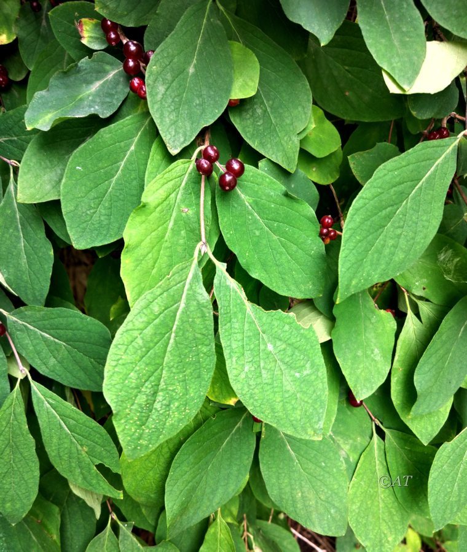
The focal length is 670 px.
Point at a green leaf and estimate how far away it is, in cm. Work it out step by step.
Location: (161, 362)
Edge pixels: (133, 457), (194, 259)
Span in pixels = √((194 - 133)² + (457 - 259)²) = 207 px
True span ≈ 6.8 cm
Depth = focal length · true span / span in pixels = 670 · 6.8 / 207 = 22.0 cm
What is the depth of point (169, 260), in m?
0.239
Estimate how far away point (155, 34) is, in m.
0.250
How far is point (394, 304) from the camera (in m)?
0.309
